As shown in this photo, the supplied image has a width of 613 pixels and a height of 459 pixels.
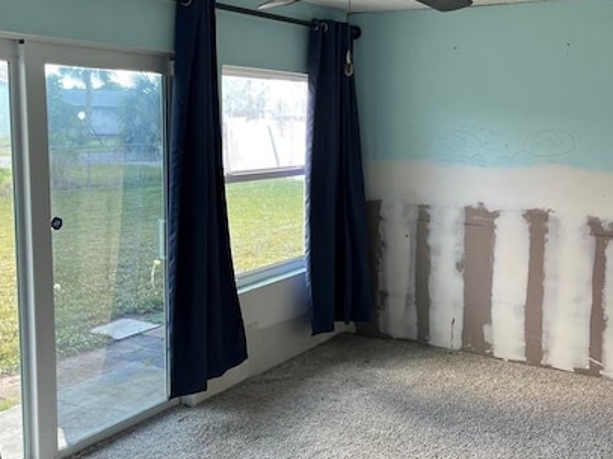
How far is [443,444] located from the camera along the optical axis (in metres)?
3.36

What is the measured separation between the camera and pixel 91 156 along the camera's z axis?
10.7ft

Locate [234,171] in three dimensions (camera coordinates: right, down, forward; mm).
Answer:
(-419, -344, 4071)

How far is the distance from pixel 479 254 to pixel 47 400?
2.75 metres

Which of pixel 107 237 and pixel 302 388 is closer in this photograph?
pixel 107 237

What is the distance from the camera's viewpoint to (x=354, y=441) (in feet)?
11.2

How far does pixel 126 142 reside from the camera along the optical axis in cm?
341

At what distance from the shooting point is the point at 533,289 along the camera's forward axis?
436cm

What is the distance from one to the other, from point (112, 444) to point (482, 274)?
250 centimetres

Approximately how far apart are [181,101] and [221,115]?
1.29ft

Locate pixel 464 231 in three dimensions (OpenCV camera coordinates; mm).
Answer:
(1070, 15, 4590)

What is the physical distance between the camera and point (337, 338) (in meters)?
5.01

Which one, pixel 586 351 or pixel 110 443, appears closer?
pixel 110 443

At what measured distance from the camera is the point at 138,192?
3.53m

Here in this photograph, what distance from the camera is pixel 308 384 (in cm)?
414

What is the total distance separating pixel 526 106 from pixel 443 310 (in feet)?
4.93

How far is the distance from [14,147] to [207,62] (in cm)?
105

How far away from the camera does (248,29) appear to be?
13.1ft

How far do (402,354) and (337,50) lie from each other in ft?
6.84

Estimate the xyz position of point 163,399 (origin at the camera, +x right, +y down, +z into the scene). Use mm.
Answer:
(-766, 915, 3812)

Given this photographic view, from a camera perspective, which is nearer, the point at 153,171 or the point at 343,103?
the point at 153,171
